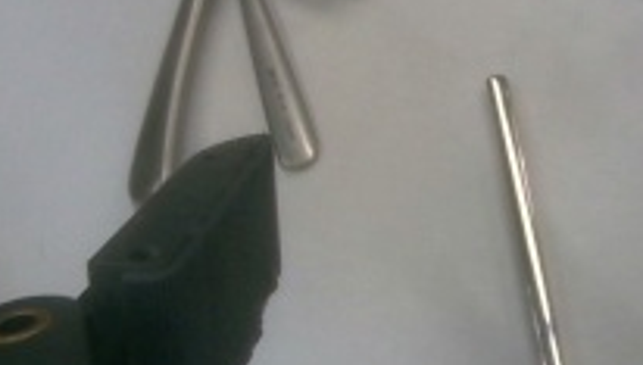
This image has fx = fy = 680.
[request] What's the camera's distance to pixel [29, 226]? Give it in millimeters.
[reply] 228
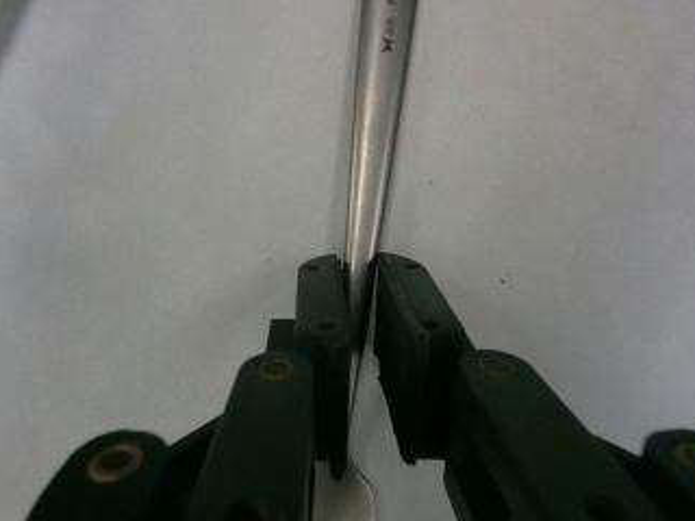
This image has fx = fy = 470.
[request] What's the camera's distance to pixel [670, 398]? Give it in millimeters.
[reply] 115
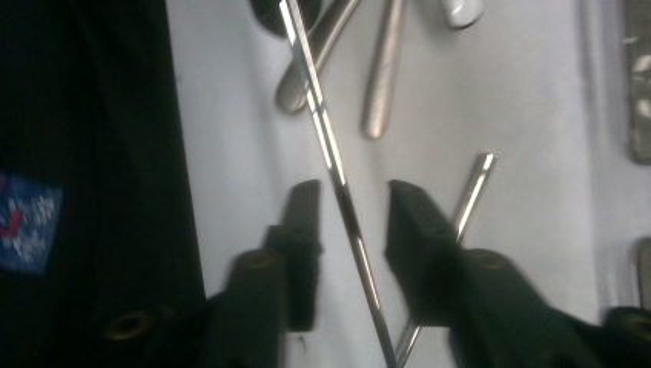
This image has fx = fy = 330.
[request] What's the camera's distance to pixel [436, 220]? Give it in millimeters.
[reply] 82
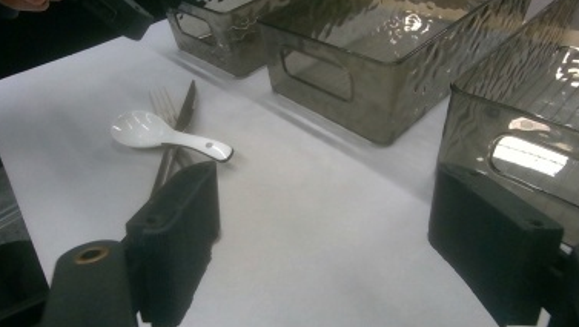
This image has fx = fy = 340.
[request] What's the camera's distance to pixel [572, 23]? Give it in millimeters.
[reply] 336
